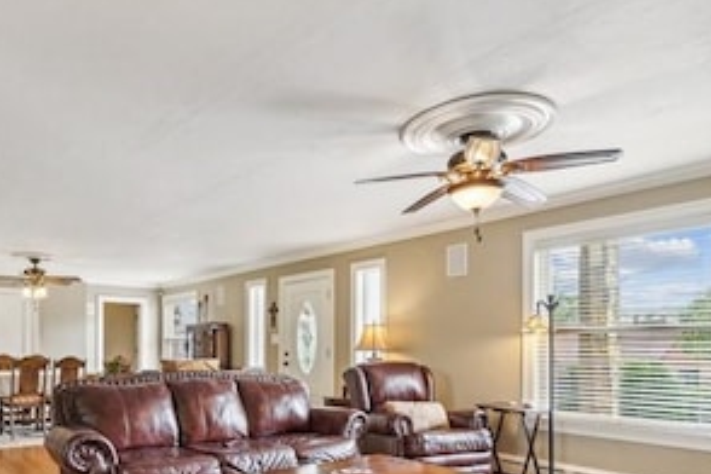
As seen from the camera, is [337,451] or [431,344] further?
[431,344]

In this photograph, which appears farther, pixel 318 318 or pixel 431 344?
pixel 318 318

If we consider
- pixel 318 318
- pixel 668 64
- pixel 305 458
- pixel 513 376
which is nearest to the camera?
pixel 668 64

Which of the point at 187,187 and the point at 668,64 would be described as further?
the point at 187,187

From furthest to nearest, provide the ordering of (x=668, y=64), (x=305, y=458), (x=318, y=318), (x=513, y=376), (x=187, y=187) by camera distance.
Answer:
1. (x=318, y=318)
2. (x=513, y=376)
3. (x=187, y=187)
4. (x=305, y=458)
5. (x=668, y=64)

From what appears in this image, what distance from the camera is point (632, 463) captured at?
174 inches

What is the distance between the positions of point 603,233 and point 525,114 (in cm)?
205

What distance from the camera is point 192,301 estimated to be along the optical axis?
9.80 metres

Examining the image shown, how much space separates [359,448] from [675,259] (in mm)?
2698

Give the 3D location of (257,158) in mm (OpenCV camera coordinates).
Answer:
(-695, -487, 3824)

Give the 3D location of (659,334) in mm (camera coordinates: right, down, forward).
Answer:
(2154, 787, 4499)

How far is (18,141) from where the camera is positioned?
327 centimetres

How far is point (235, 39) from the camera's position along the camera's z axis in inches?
94.9

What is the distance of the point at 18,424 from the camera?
263 inches

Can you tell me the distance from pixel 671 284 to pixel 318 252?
3895 mm

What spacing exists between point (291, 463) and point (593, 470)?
2.52 meters

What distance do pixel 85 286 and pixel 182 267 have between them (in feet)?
7.27

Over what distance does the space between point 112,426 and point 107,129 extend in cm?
188

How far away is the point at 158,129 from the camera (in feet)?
10.6

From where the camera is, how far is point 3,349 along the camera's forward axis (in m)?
7.91

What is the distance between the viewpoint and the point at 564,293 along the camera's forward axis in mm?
5020

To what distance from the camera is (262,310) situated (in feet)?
26.7

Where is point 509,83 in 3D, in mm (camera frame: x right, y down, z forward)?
(661, -664, 2970)
